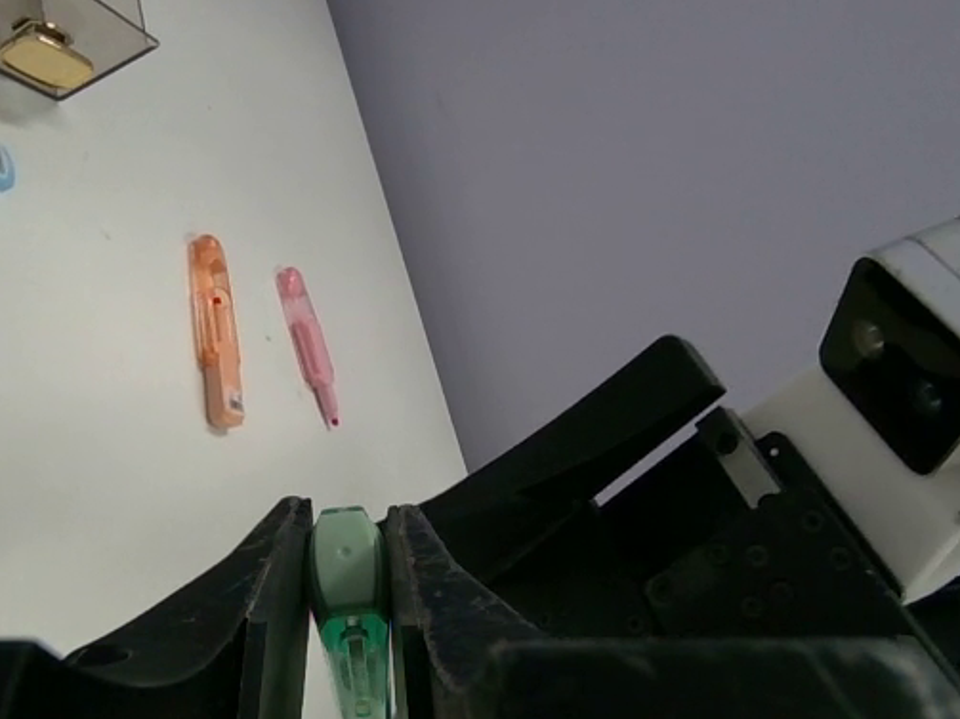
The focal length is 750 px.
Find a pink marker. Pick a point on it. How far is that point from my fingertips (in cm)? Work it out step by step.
Where the fingertips would meet: pixel (349, 515), depth ≈ 14.9 cm
Pink marker: pixel (294, 300), depth ≈ 52.8 cm
Forward = object depth − fingertip depth = 52.8 − 14.9 = 37.9 cm
Right of the fingertips ≈ -5.4 cm
Down from the fingertips ≈ -11.1 cm
Straight-line distance = √(forward² + right² + down²) = √(37.9² + (-5.4)² + (-11.1)²) = 39.9 cm
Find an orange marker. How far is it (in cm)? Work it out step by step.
Pixel: (210, 275)
Opposite edges: (202, 237), (228, 428)
Apparent size = √((228 − 202)² + (428 − 237)²) = 193 px
True size ≈ 11.7 cm
Distance from the camera = focal length × true size ÷ apparent size = 750 × 11.7 ÷ 193 = 45.5 cm
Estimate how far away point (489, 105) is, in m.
0.767
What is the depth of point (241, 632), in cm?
8.2
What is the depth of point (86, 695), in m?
0.035
